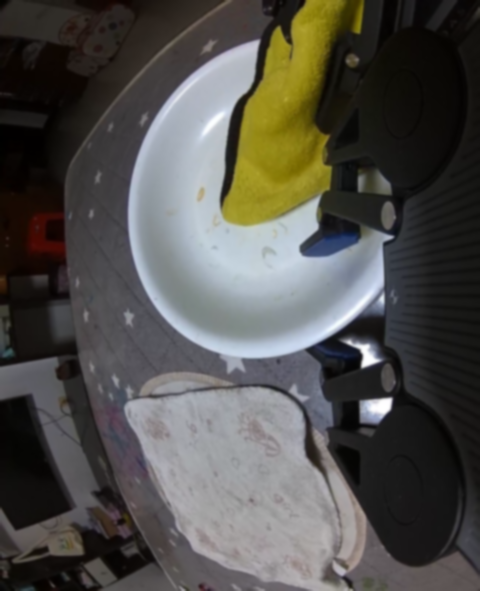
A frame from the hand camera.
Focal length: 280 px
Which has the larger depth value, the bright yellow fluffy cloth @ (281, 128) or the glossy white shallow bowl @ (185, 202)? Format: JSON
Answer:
{"value": "glossy white shallow bowl"}
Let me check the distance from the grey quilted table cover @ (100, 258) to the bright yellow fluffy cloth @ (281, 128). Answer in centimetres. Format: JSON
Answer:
{"value_cm": 32.7}
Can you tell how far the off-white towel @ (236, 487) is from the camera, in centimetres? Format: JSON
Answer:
{"value_cm": 23.3}
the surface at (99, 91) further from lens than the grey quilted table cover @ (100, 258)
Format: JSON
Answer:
{"value": true}
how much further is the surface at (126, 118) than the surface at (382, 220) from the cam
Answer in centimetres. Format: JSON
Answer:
{"value_cm": 24.6}
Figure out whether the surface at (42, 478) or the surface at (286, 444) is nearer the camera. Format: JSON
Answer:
{"value": "surface at (286, 444)"}
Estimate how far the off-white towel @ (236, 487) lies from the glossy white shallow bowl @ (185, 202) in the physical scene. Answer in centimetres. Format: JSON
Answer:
{"value_cm": 28.0}
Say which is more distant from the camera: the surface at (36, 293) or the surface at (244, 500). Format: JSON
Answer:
{"value": "surface at (36, 293)"}
